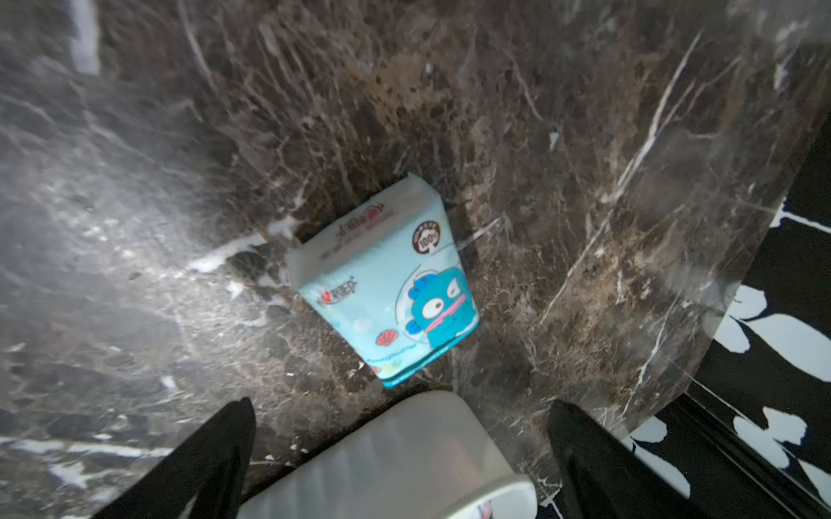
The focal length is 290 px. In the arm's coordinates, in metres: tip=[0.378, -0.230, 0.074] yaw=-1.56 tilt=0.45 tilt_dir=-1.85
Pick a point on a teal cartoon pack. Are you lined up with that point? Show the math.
Teal cartoon pack: at (376, 273)
Going straight down, the gripper lands at: (382, 357)
Gap right in the image ≈ -0.001 m
Gap up in the image ≈ 0.038 m
Image right, in the arm's axes = (cos(yaw), sin(yaw)) = (cos(-1.56), sin(-1.56)) = (0.011, -1.000)
Image up, in the arm's axes = (-sin(yaw), cos(yaw)) = (1.000, 0.011)
Move = gap right * image right + gap up * image up = -0.001 * (0.011, -1.000) + 0.038 * (1.000, 0.011) = (0.038, 0.001) m
Target = tip + move = (0.378, -0.230) + (0.038, 0.001) = (0.416, -0.229) m
Length of the move = sqrt(0.038^2 + 0.001^2) = 0.038 m
Lined up (within 0.02 m)? 0.038 >= 0.02, so no
